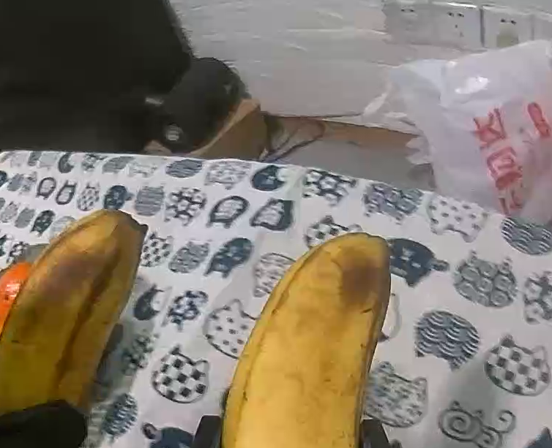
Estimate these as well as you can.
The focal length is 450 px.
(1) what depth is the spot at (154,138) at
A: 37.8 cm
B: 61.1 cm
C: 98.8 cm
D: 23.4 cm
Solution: C: 98.8 cm
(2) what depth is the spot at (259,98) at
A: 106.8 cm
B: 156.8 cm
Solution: A: 106.8 cm
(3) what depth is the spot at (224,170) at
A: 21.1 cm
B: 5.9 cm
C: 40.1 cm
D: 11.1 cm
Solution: C: 40.1 cm
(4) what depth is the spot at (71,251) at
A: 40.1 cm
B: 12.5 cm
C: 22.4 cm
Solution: B: 12.5 cm
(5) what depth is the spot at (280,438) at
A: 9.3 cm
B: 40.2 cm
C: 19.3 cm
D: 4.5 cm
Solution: A: 9.3 cm
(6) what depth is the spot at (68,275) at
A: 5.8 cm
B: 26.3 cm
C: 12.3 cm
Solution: C: 12.3 cm
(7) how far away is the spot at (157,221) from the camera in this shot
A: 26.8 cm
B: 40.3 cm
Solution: B: 40.3 cm
